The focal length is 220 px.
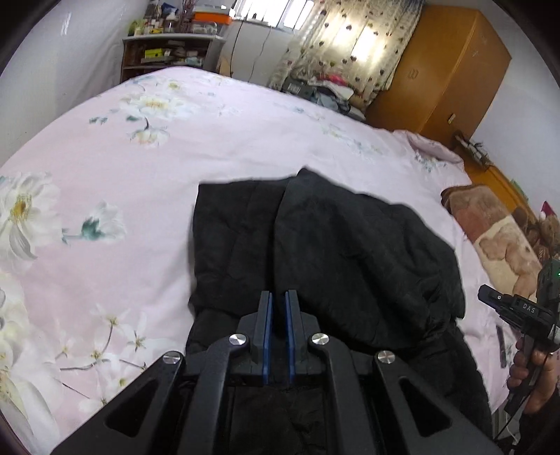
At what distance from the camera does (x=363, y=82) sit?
141.9cm

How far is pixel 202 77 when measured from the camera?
2.308 feet

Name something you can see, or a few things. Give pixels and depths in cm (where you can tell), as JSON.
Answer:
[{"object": "black jacket", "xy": [350, 238], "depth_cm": 19.9}, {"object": "bear-print blanket", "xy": [504, 238]}]

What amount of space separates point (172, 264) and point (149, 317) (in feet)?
0.215

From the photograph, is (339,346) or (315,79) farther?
(315,79)

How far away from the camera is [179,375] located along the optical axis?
5.7 cm

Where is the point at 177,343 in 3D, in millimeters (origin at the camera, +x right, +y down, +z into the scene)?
(-92, 95, 170)

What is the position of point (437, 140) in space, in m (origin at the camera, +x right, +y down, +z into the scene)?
(1.185, -0.740, 1.119)

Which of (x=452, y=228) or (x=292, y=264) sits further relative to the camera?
(x=452, y=228)

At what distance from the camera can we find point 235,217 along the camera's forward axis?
21.6cm

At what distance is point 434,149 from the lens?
3.033ft

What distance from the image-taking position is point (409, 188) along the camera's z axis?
64.7 centimetres

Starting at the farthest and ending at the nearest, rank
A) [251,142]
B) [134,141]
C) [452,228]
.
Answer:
[452,228] → [251,142] → [134,141]

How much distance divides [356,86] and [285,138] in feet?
5.406

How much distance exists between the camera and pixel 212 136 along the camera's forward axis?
1.307 ft

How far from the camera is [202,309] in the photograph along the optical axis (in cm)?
17.5

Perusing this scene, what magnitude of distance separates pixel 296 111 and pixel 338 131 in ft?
0.612

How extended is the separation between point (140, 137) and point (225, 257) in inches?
12.36
